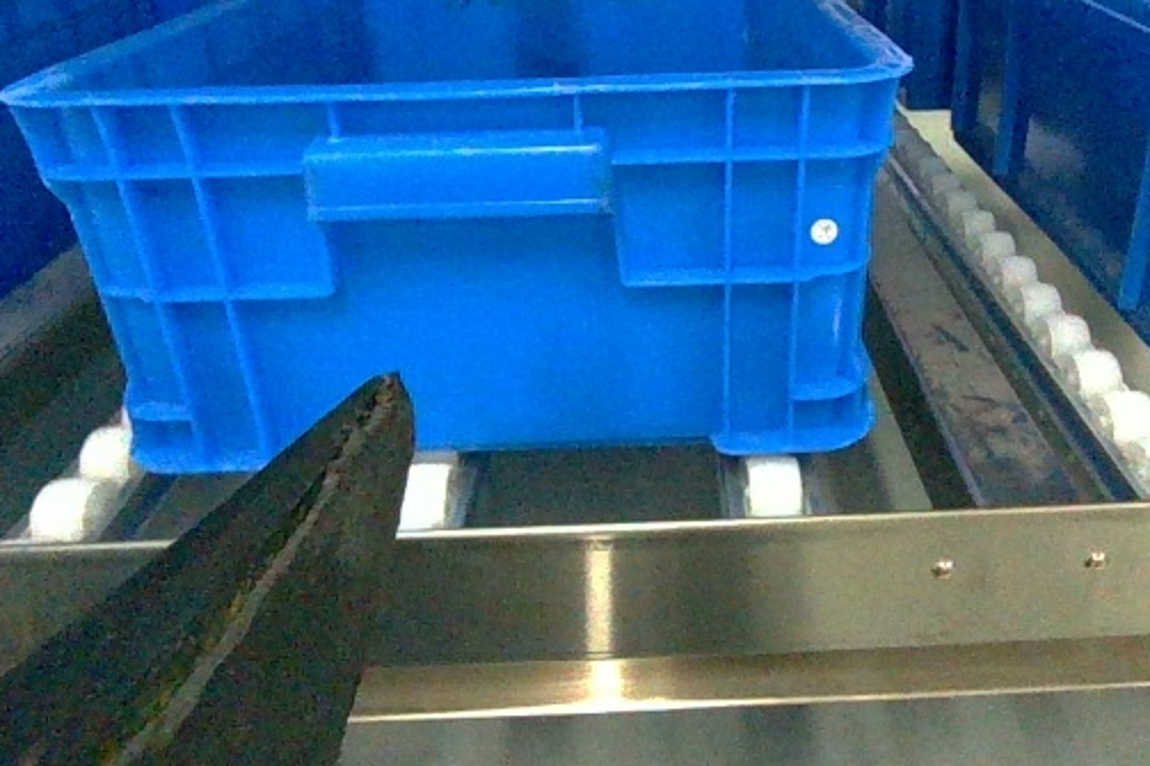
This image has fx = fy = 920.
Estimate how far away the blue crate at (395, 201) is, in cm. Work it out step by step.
Physical size ≈ 29.0 cm
Endpoints: (73, 212), (870, 186)
Apparent size = √((870 - 73)² + (212 - 186)²) = 797 px
Distance from the camera = focal length × physical size / apparent size = 920 × 29.0 / 797 = 33.5 cm
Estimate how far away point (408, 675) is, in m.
0.33
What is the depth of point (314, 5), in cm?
59.6
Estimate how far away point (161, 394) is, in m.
0.36
